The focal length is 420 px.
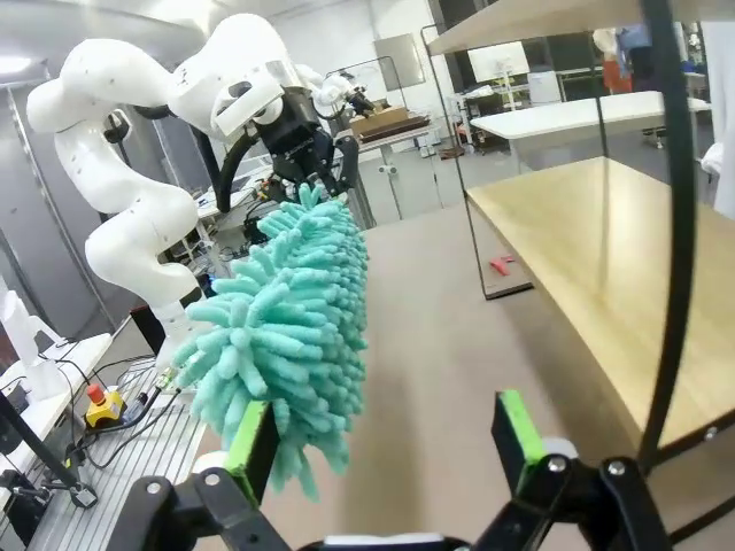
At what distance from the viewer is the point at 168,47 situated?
3865 mm

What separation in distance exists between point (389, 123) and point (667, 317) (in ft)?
7.563

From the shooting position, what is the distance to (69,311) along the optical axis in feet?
9.893

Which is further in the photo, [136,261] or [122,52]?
[136,261]

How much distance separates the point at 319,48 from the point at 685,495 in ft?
20.087

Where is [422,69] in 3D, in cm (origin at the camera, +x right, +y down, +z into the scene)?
(79.9, -317.2, 544.3)

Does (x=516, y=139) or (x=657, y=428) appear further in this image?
(x=516, y=139)

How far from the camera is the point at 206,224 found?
2.383 m

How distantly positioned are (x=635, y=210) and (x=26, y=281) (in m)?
3.771

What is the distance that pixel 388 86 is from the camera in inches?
218.94

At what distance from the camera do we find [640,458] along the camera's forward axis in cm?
13.8

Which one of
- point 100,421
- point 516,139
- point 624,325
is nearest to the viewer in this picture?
point 624,325

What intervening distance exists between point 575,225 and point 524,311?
205 mm

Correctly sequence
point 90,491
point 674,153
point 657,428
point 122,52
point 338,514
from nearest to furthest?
1. point 674,153
2. point 657,428
3. point 338,514
4. point 122,52
5. point 90,491

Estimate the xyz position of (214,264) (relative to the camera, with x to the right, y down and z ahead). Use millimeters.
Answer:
(-920, -128, 2362)

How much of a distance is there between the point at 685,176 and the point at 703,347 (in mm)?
143

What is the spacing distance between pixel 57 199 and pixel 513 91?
5286mm

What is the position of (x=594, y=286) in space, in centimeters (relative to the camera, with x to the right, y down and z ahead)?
(15.1, 0.0, 24.6)

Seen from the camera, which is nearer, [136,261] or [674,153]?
[674,153]

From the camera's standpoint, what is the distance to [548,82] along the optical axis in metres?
4.453

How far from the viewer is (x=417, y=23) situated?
16.937 feet

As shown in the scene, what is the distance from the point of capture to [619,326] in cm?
20.7

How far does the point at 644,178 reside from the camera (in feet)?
1.214
